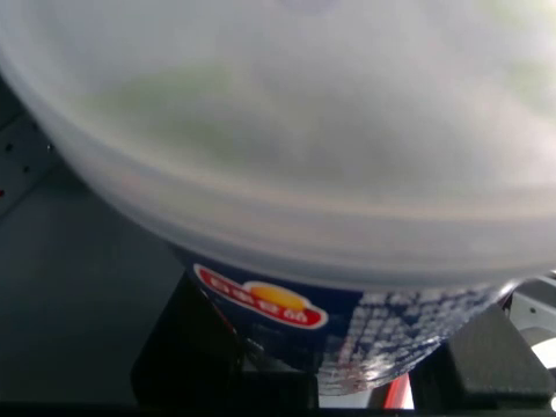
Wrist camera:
[request] Which one is more distant from the lens: the spot at <35, 150> or the spot at <77, 326>?
[reply] the spot at <35, 150>
[request] So how far away from us is the spot at <1, 375> in this picture? Answer in millimetres.
[reply] about 229 mm
[request] Find the distance between the spot at <61, 390> and the camera. Answer in millimetres.
[reply] about 225 mm
[request] Can you measure the spot at <1, 375> to the spot at <35, 150>? Answer in millimetres.
[reply] about 157 mm
